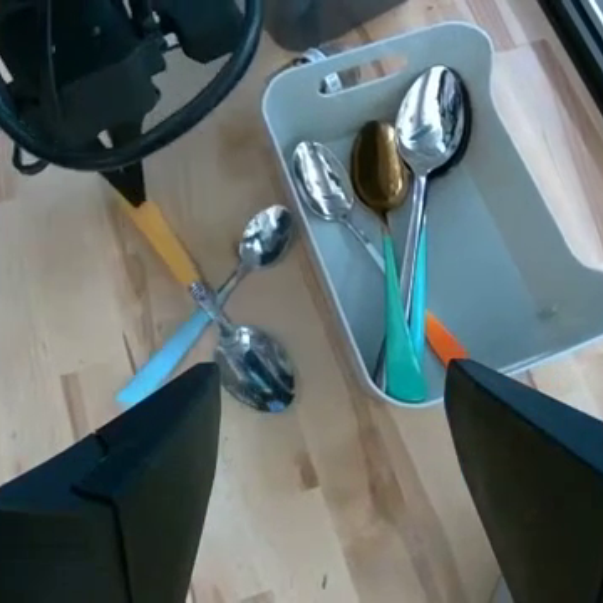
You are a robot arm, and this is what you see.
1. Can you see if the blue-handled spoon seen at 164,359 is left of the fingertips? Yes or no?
Yes.
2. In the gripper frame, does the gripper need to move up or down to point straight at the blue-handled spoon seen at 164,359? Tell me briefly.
The gripper should go down.
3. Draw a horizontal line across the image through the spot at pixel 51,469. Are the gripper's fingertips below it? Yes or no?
No.
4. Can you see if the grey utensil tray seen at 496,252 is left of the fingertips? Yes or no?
No.
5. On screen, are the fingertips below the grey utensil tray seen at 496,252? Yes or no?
Yes.
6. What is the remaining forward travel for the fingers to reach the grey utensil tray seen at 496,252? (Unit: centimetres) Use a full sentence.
Ignoring sideways offset, the grey utensil tray seen at 496,252 is ahead of the fingertips along the approach axis by 24.4 cm.
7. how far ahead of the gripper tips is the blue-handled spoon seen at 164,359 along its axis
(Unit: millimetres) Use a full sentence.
The blue-handled spoon seen at 164,359 lies ahead of the gripper tips, along the gripper axis, by 209 mm.
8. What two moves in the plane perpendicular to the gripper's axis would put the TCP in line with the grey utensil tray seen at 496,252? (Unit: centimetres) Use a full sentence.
The gripper should go 11.9 cm to the right and 4.0 cm down.
